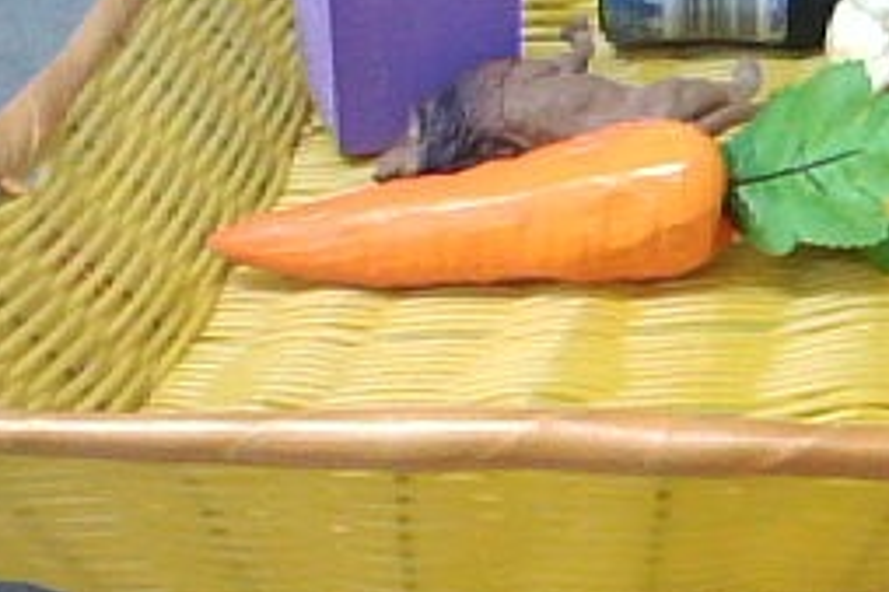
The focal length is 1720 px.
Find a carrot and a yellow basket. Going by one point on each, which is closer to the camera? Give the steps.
Carrot: at (621, 201), depth ≈ 43.9 cm
Yellow basket: at (754, 439), depth ≈ 28.1 cm
Comparison: 28.1 < 43.9
Closer to the camera: yellow basket
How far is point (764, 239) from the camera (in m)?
0.44
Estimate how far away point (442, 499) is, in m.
0.30
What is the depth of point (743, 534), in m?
0.30
